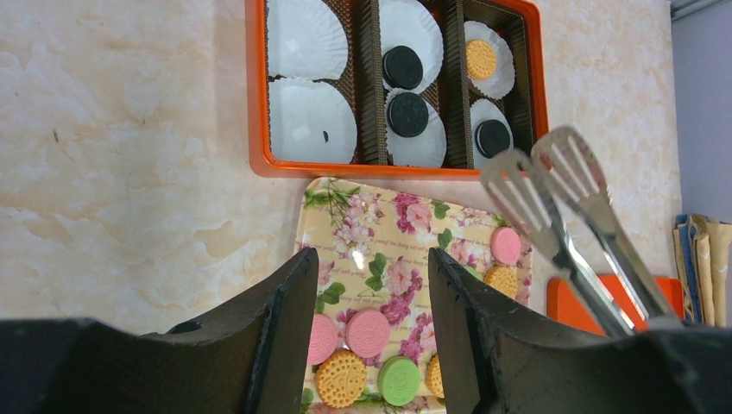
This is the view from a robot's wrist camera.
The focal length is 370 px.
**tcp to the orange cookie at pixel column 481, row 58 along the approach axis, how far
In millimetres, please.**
Around 341 mm to go.

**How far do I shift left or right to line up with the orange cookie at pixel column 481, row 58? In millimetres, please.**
That's 129 mm right.

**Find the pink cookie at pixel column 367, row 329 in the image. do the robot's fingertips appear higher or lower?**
In the image, the robot's fingertips appear higher than the pink cookie at pixel column 367, row 329.

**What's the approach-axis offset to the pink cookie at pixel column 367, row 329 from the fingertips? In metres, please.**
About 0.057 m.

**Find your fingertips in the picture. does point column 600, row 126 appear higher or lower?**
In the picture, point column 600, row 126 appears higher than the fingertips.

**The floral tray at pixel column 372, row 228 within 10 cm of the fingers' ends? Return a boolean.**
False

